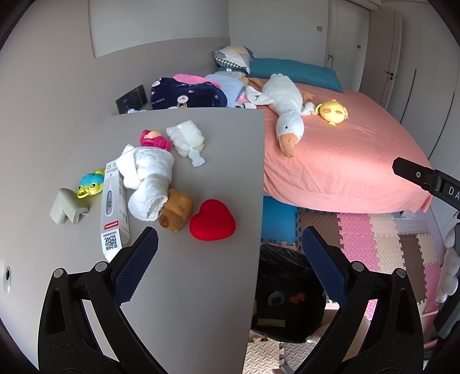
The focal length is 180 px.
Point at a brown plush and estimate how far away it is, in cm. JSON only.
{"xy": [176, 212], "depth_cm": 17.5}
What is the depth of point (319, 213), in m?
1.039
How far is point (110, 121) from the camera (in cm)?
43.0
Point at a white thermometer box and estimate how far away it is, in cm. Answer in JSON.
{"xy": [114, 211], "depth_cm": 17.7}
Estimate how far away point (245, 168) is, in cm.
25.9
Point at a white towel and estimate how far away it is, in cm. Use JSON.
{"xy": [146, 168], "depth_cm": 19.5}
